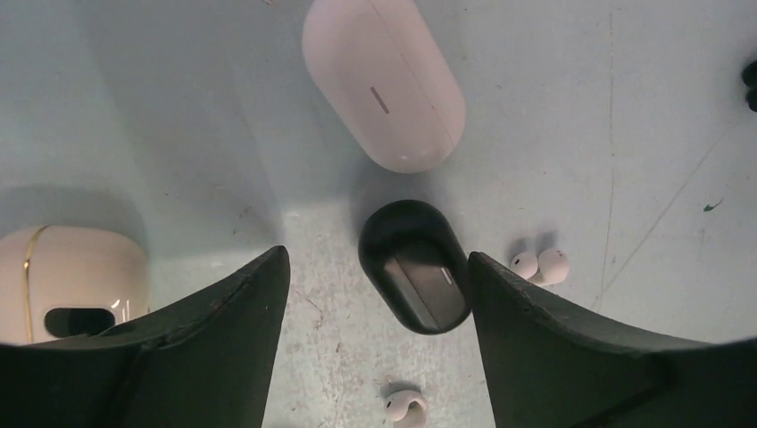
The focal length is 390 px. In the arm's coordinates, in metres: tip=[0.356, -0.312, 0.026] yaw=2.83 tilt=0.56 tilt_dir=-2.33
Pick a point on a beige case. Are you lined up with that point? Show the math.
Beige case: at (379, 70)
Going straight down, the gripper lands at: (374, 260)
Offset right in the picture ≈ 0.000 m
Offset up in the picture ≈ 0.069 m
Picture right, in the arm's axes = (cos(yaw), sin(yaw)) = (cos(2.83), sin(2.83)) = (-0.952, 0.307)
Picture up, in the arm's axes = (-sin(yaw), cos(yaw)) = (-0.307, -0.952)
Move = offset right × picture right + offset up × picture up = 0.000 × (-0.952, 0.307) + 0.069 × (-0.307, -0.952) = (-0.021, -0.066) m
Target = tip + move = (0.356, -0.312) + (-0.021, -0.066) = (0.335, -0.378) m
Length of the move = √((-0.021)² + (-0.066)²) = 0.069 m
Lined up (within 0.02 m)? 0.069 ≥ 0.02, so no
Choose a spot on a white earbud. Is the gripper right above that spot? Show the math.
White earbud: at (405, 407)
Going straight down, the gripper lands at: (374, 260)
Offset right in the picture ≈ 0.018 m
Offset up in the picture ≈ -0.096 m
Picture right, in the arm's axes = (cos(yaw), sin(yaw)) = (cos(2.83), sin(2.83)) = (-0.952, 0.307)
Picture up, in the arm's axes = (-sin(yaw), cos(yaw)) = (-0.307, -0.952)
Move = offset right × picture right + offset up × picture up = 0.018 × (-0.952, 0.307) + (-0.096) × (-0.307, -0.952) = (0.012, 0.097) m
Target = tip + move = (0.356, -0.312) + (0.012, 0.097) = (0.368, -0.215) m
Length of the move = √(0.012² + 0.097²) = 0.098 m
Lined up (within 0.02 m)? 0.098 ≥ 0.02, so no
